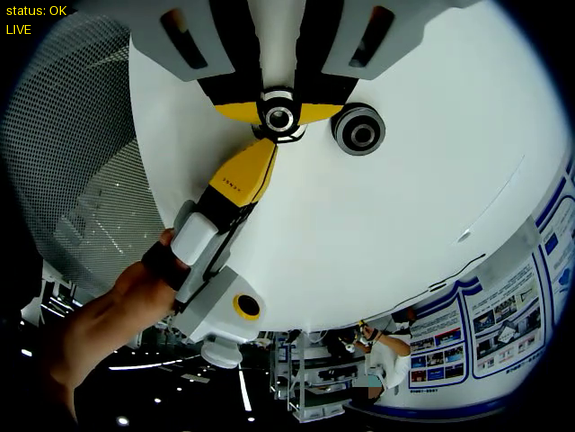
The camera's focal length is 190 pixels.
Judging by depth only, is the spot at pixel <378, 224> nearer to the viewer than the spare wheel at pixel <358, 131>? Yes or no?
no

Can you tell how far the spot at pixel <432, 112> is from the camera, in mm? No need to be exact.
about 119 mm

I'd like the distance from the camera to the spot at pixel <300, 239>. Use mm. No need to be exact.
about 267 mm

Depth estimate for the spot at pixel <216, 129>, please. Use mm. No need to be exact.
about 144 mm

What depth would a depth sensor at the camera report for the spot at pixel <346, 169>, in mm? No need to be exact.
about 176 mm

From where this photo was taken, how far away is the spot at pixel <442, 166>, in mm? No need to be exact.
about 163 mm

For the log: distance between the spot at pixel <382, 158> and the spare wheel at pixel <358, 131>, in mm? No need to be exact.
about 55 mm

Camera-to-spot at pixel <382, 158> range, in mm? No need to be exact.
about 165 mm

